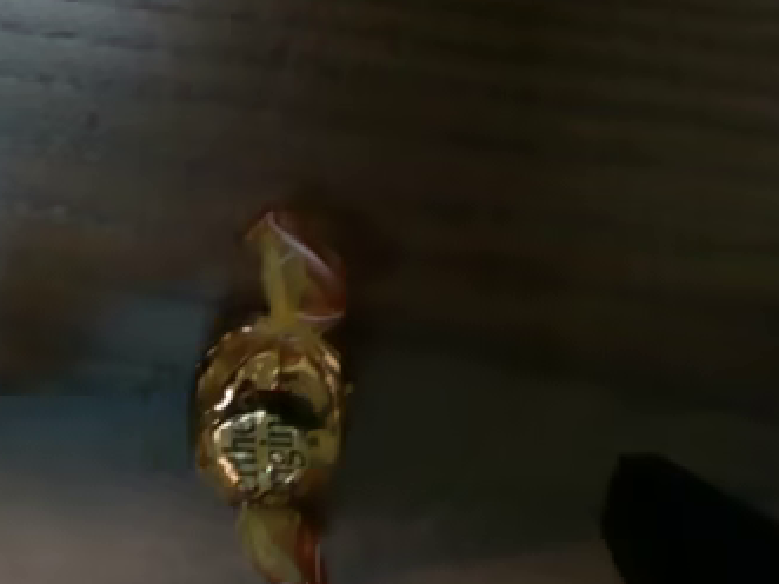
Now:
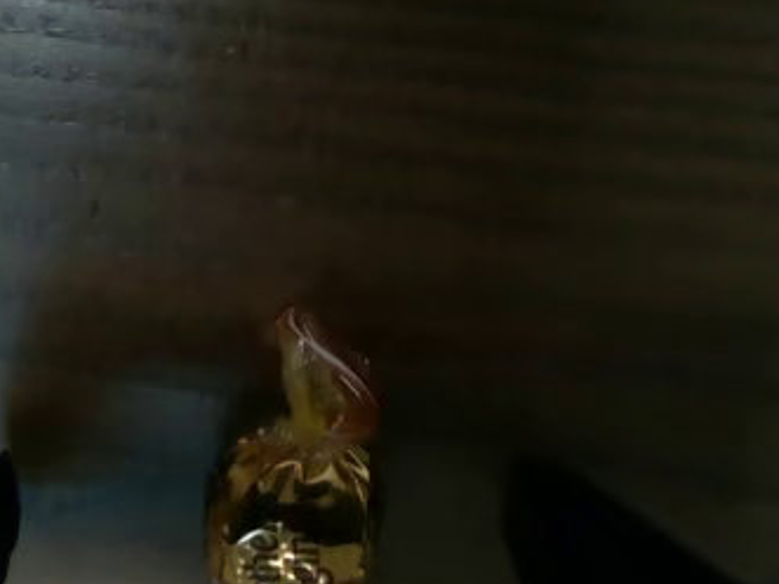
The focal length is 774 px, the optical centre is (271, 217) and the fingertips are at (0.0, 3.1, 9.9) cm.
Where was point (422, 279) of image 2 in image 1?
[394, 189]
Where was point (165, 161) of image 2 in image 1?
[159, 76]
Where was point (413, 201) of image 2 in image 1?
[386, 117]
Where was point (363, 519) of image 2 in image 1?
[333, 407]
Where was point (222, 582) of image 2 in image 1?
[205, 471]
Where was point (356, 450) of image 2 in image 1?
[327, 346]
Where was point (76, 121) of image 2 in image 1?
[78, 38]
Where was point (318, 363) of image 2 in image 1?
[295, 258]
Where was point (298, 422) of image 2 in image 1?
[276, 315]
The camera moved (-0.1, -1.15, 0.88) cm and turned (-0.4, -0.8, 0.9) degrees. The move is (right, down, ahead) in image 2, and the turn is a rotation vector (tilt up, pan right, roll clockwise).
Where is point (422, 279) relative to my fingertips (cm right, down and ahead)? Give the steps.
Same point in image 1: (394, 189)
Lens distortion: small
Without the rotation = (394, 189) rotated by (0.4, 0.8, -0.9) degrees = (405, 181)
Disparity in y = 181 − 279 = -98 px
Pixels from centre = 181 − 217 = -36 px
Depth = (focal length × move down − pixels from centre × move ahead) ÷ disparity = (774 × (-1.15) − (-36) × 0.88) ÷ (-98) = (-890.1 − (-31.68)) ÷ (-98) = -858.42 ÷ (-98) = 8.8 cm
Right of the camera = (x − centre x) × depth ÷ focal length = (422 − 271) × 8.8 ÷ 774 = 1.7 cm
Down from the camera = (y − centre y) × depth ÷ focal length = (279 − 217) × 8.8 ÷ 774 = 0.7 cm
From the fingertips = (right, down, depth) − fingertips = (1.7, 0.7, 8.8) − (0.0, 3.1, 9.9) = (1.7, -2.4, -1.1) cm
Would closing now pinch that exact spot? no
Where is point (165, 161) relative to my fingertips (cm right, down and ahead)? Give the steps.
Same point in image 1: (159, 76)
Lens distortion: small
Without the rotation = (159, 76) rotated by (0.4, 0.8, -0.9) degrees = (168, 72)
Disparity in y = 72 − 161 = -89 px
Pixels from centre = 72 − 217 = -145 px
Depth = (focal length × move down − pixels from centre × move ahead) ÷ disparity = (774 × (-1.15) − (-145) × 0.88) ÷ (-89) = (-890.1 − (-127.6)) ÷ (-89) = -762.5 ÷ (-89) = 8.6 cm
Right of the camera = (x − centre x) × depth ÷ focal length = (165 − 271) × 8.6 ÷ 774 = -1.2 cm
Down from the camera = (y − centre y) × depth ÷ focal length = (161 − 217) × 8.6 ÷ 774 = -0.6 cm
From the fingertips = (right, down, depth) − fingertips = (-1.2, -0.6, 8.6) − (0.0, 3.1, 9.9) = (-1.2, -3.7, -1.3) cm
Would closing now pinch that exact spot? no
